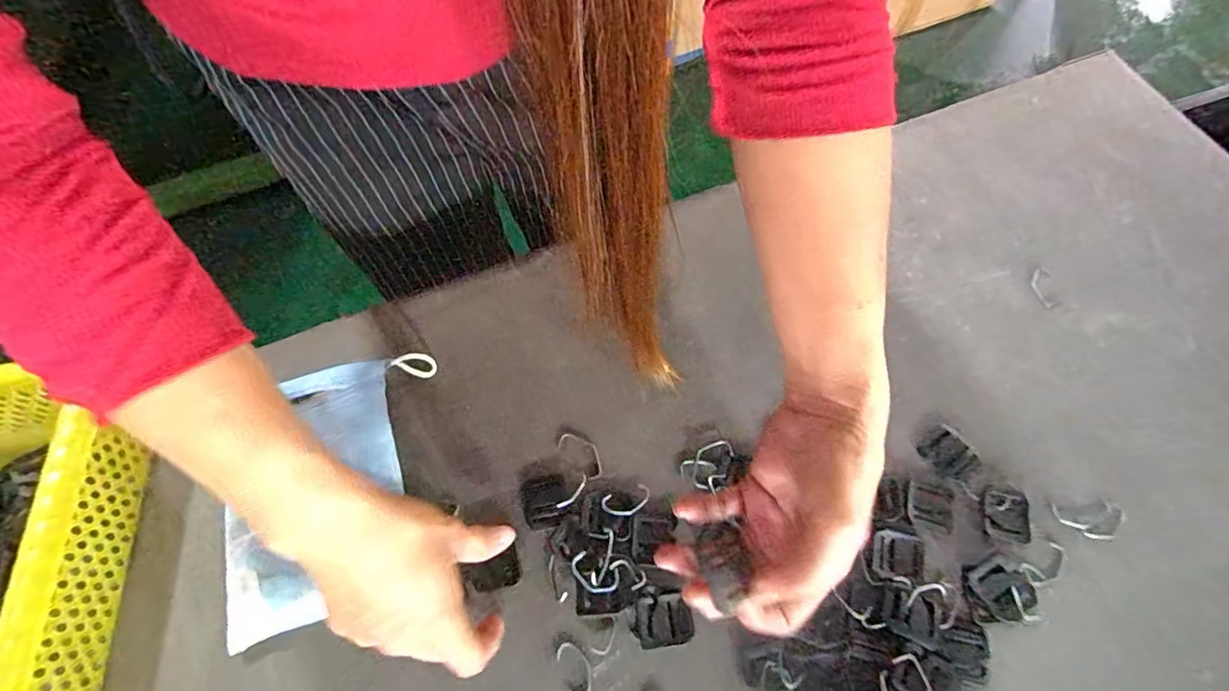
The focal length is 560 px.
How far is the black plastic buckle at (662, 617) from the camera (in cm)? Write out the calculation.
Edge pixels: (629, 621), (694, 621)
True size ≈ 4.0 cm
Size in pixels = 694 − 629 = 65 px
Depth = focal length × true size ÷ size in pixels = 560 × 4.0 ÷ 65 = 34.5 cm
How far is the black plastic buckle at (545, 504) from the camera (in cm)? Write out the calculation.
Edge pixels: (543, 475), (543, 530)
True size ≈ 3.8 cm
Size in pixels = 530 − 475 = 55 px
Depth = focal length × true size ÷ size in pixels = 560 × 3.8 ÷ 55 = 38.7 cm
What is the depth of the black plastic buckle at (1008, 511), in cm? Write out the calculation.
Edge pixels: (1005, 486), (1006, 540)
True size ≈ 3.6 cm
Size in pixels = √((1006 − 1005)² + (540 − 486)²) = 54 px
Depth = focal length × true size ÷ size in pixels = 560 × 3.6 ÷ 54 = 37.3 cm
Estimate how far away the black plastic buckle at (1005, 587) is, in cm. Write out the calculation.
Edge pixels: (964, 587), (1036, 587)
True size ≈ 4.4 cm
Size in pixels = 1036 − 964 = 72 px
Depth = focal length × true size ÷ size in pixels = 560 × 4.4 ÷ 72 = 34.2 cm
